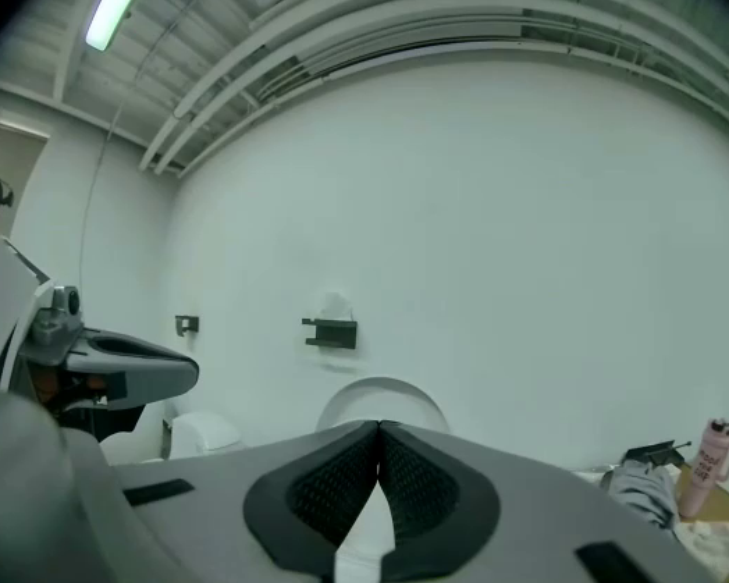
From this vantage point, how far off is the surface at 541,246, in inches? 20.4 in
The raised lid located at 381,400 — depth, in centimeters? 46.2 cm
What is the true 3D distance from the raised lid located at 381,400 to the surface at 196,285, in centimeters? 146.0 cm
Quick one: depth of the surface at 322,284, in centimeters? 80.5 cm
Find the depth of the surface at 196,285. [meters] 1.250 m
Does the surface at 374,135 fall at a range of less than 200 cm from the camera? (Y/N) Y
